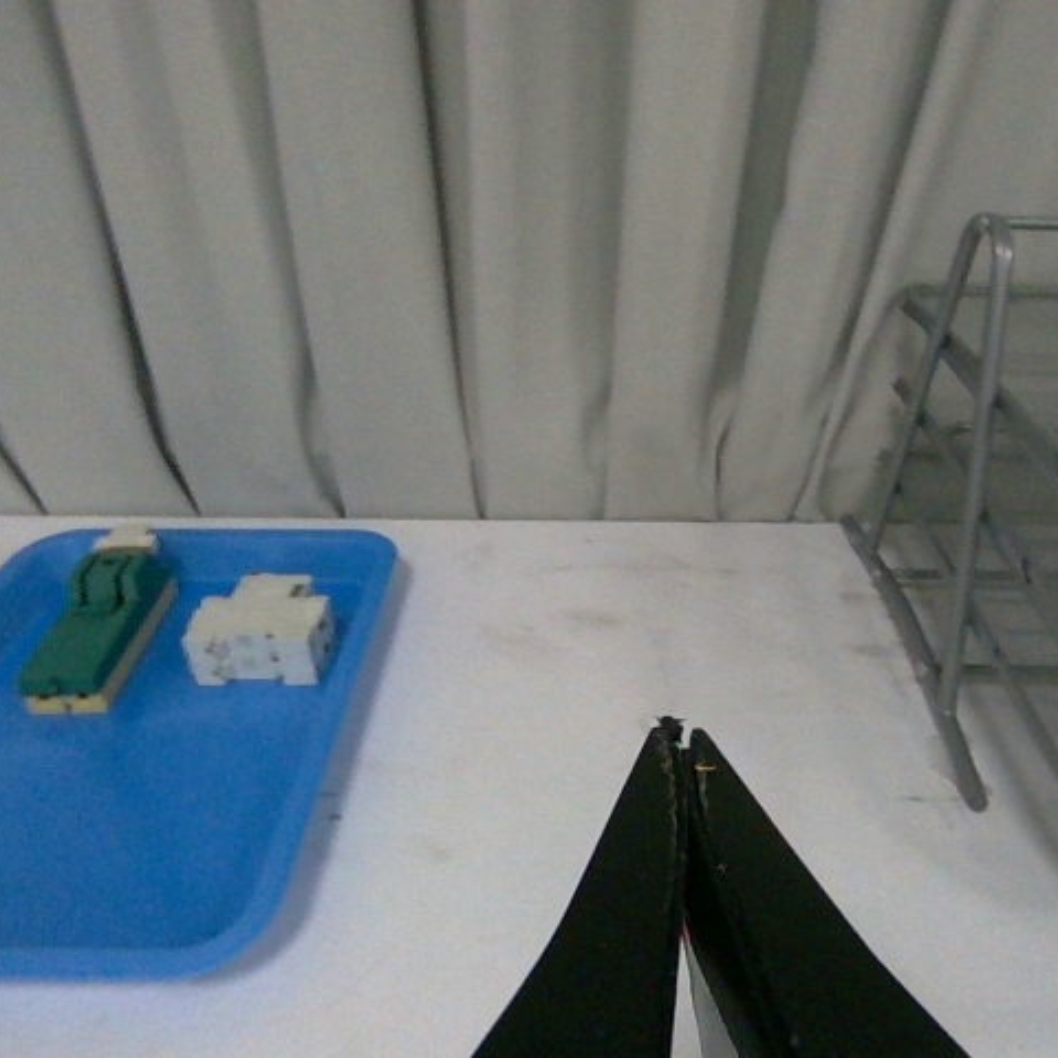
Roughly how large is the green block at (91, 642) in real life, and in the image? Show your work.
Actual span ≈ 12.4 cm
Edges: (52, 712), (153, 536)
Apparent span = sqrt((153 - 52)^2 + (712 - 536)^2) = 203 px
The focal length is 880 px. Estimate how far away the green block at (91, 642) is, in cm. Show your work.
Depth = focal length * actual span / apparent span = 880 * 12.4 / 203 = 53.8 cm
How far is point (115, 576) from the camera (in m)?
0.533
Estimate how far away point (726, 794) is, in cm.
8.4
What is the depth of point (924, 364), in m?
0.511
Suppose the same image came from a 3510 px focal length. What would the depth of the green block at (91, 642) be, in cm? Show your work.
Depth = focal length * actual span / apparent span = 3510 * 12.4 / 203 = 214.4 cm
